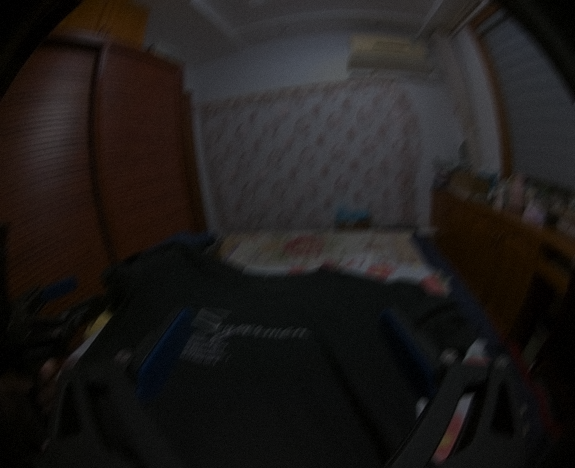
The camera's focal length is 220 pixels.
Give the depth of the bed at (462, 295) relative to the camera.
66.9 cm
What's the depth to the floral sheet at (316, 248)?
131.9 cm
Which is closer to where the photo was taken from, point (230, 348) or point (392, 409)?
Point (392, 409)
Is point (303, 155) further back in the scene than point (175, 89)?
Yes
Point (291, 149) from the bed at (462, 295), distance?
193.2 cm
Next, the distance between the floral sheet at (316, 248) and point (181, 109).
131.0 cm
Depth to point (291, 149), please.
208.3 cm
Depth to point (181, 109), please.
121.4 cm
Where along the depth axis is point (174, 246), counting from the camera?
49.4 cm
